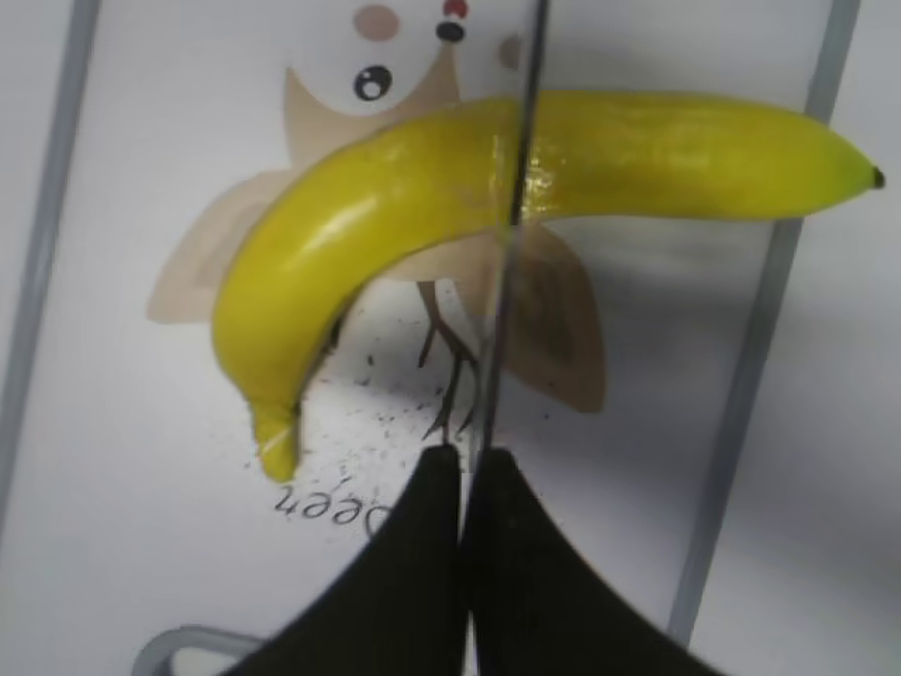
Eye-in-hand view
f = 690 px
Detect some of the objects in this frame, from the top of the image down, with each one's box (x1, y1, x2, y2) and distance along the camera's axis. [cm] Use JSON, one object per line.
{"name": "white plastic tray", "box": [0, 0, 857, 676], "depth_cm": 23.4}
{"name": "yellow banana", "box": [213, 90, 884, 482], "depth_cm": 18.4}

